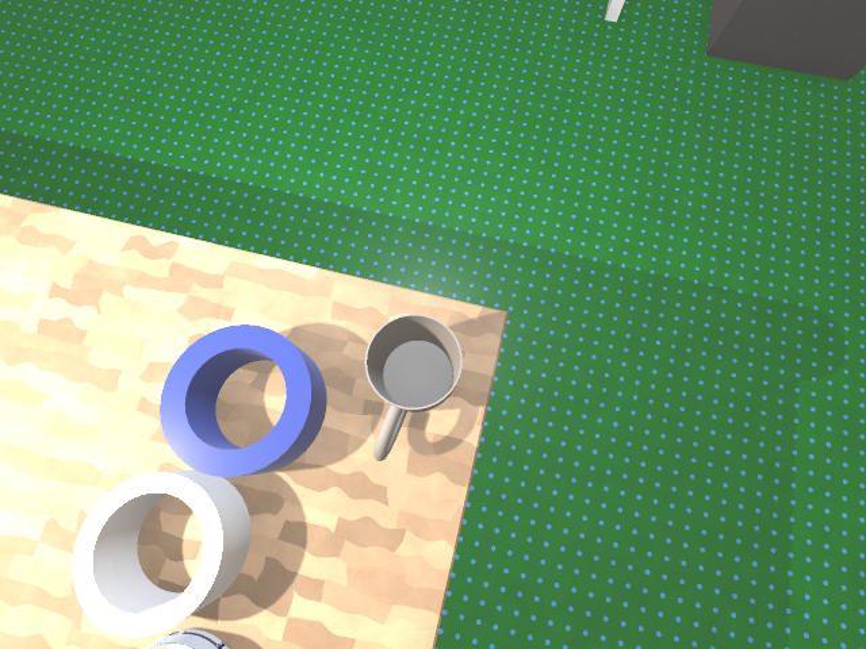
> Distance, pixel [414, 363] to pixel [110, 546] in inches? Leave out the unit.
10.2
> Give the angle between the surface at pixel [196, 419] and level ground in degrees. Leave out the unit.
90
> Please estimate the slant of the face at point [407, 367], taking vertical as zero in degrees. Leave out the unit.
90
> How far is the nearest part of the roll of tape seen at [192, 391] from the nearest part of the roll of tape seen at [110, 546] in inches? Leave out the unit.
0.3
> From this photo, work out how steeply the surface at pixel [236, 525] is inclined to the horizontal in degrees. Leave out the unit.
90
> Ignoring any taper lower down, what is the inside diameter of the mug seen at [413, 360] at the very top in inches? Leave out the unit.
2.7
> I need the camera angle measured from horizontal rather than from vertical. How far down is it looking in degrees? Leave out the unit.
74
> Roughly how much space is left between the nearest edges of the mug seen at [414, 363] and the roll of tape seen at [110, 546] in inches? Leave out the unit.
4.4
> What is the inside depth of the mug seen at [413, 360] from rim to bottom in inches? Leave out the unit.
2.3
